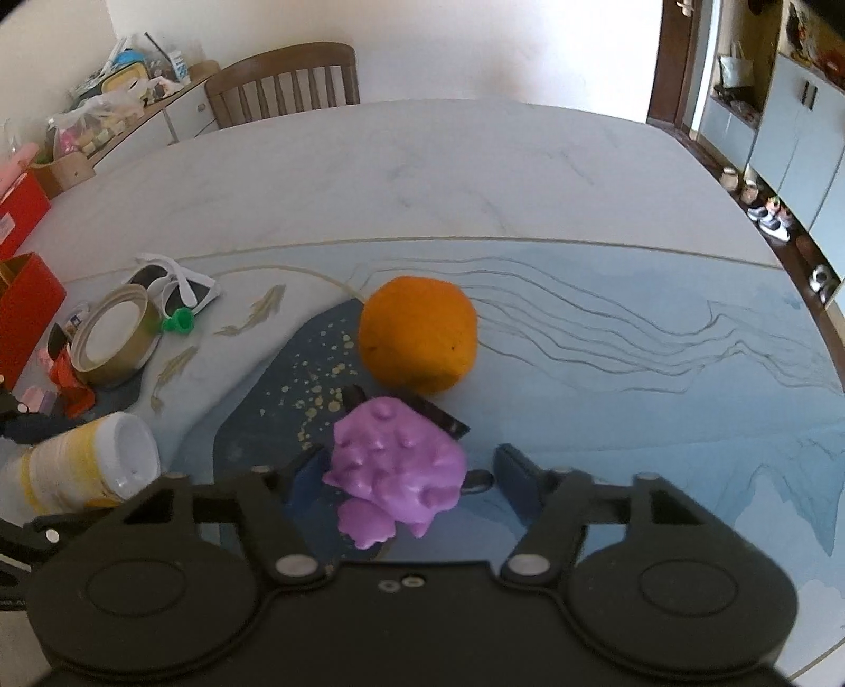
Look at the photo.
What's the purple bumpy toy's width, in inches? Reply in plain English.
To fit around the purple bumpy toy, the fingers should spread 1.7 in.

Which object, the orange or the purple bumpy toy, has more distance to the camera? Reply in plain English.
Of the two, the orange and the purple bumpy toy, the farther is the orange.

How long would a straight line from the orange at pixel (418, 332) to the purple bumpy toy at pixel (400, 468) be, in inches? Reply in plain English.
The purple bumpy toy at pixel (400, 468) lies at a distance from the orange at pixel (418, 332) of about 2.2 in.

